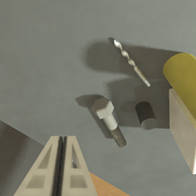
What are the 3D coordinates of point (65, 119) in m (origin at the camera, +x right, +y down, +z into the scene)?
(-0.038, 0.024, 0.203)

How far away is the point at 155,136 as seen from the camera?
232 millimetres

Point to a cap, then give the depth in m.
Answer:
(146,115), 0.176 m

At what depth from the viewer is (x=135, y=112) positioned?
7.98 inches

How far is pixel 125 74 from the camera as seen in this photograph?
169mm

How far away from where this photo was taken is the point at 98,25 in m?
0.138

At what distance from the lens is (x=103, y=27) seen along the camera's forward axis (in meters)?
0.139

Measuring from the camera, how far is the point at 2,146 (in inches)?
20.59

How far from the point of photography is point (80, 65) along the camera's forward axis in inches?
6.26

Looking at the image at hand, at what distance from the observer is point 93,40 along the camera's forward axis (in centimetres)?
14.5

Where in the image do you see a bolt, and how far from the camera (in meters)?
[105, 112], 0.174 meters

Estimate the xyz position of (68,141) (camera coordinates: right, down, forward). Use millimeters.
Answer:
(-15, 22, 89)
